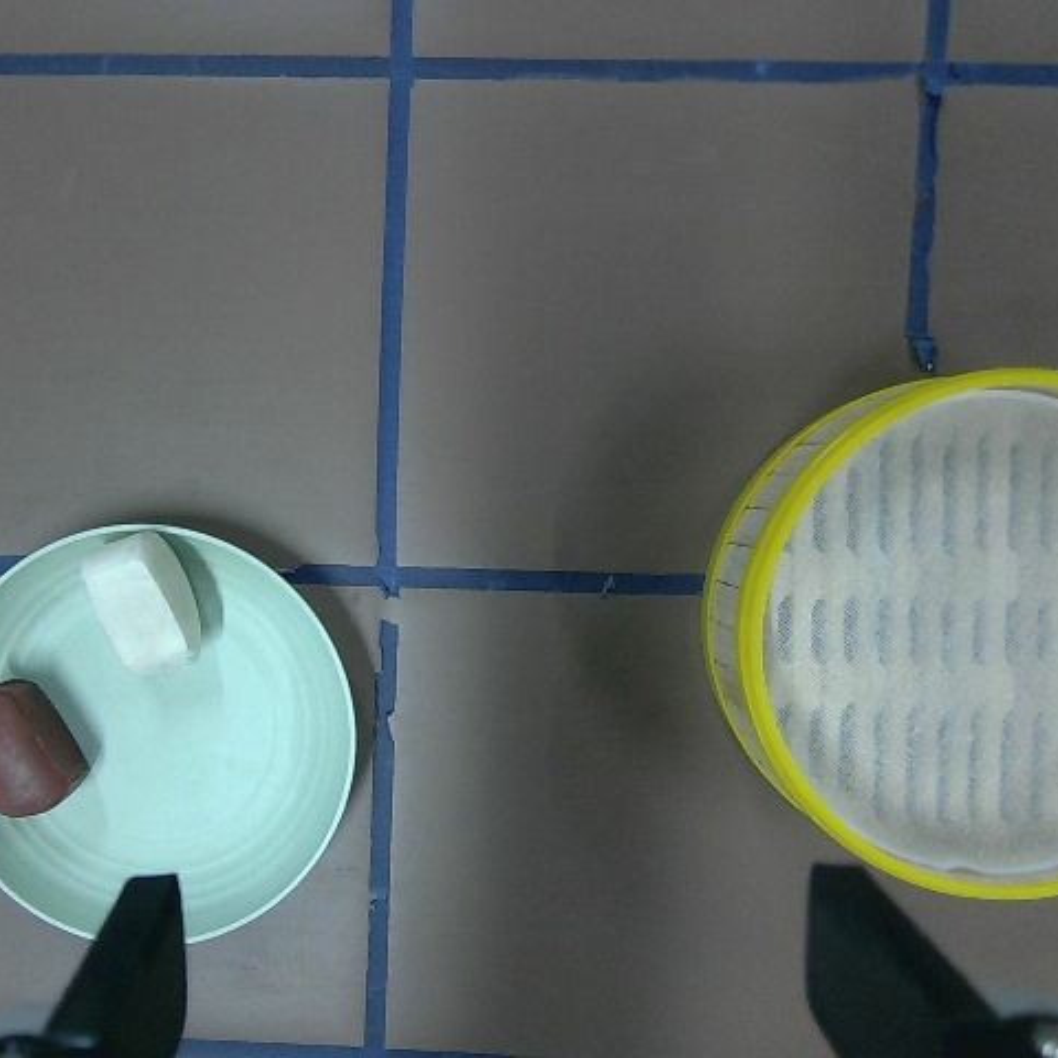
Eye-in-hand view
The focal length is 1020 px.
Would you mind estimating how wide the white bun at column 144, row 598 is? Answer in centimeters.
~4.5 cm
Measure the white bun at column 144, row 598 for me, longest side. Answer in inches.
~2.5 in
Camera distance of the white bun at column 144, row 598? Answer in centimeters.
~46.8 cm
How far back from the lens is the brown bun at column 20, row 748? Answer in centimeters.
~47.0 cm
